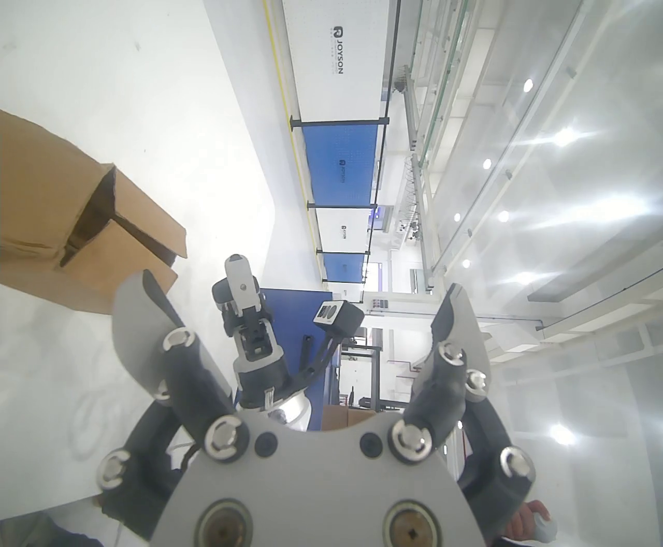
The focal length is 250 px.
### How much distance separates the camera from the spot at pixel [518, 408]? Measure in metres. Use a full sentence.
The camera sees the spot at pixel [518, 408] at a depth of 5.330 metres.

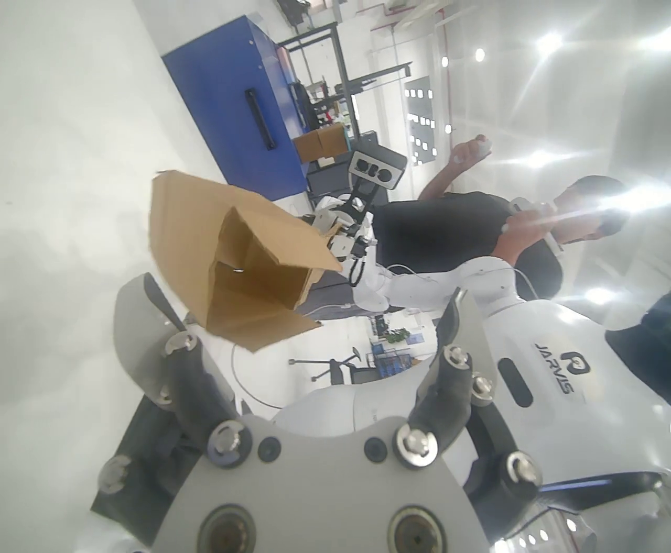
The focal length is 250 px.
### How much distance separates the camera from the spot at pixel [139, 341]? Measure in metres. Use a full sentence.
The camera sees the spot at pixel [139, 341] at a depth of 0.078 metres.

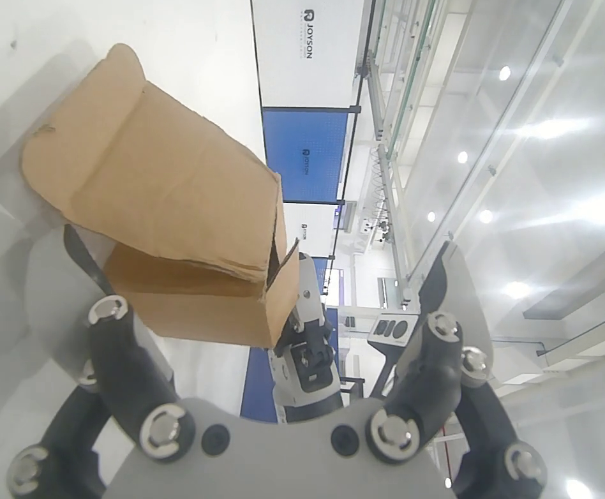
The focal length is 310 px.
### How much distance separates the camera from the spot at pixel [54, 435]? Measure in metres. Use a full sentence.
The camera sees the spot at pixel [54, 435] at a depth of 0.071 metres.

